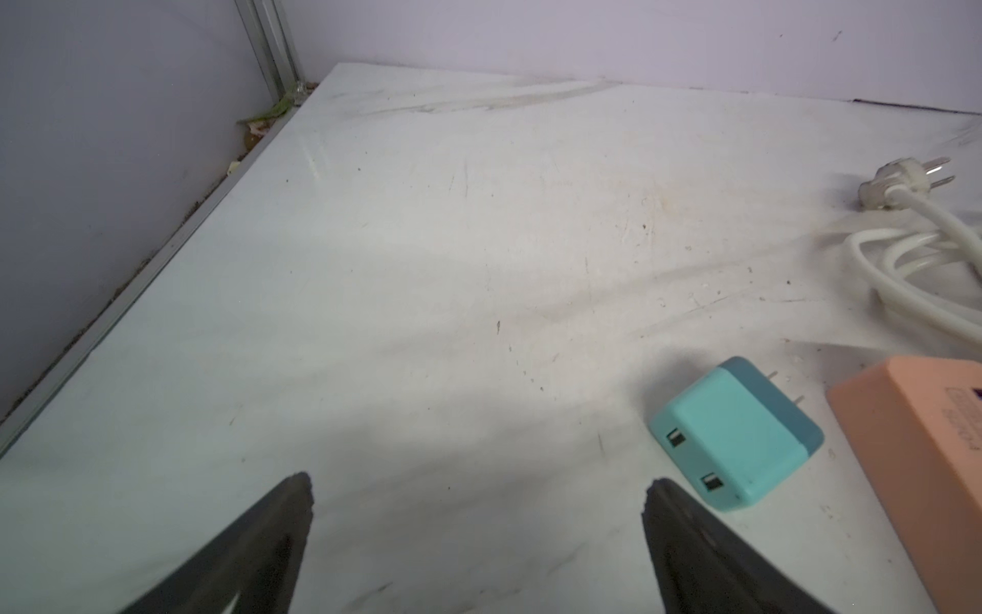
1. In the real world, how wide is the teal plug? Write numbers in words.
five centimetres
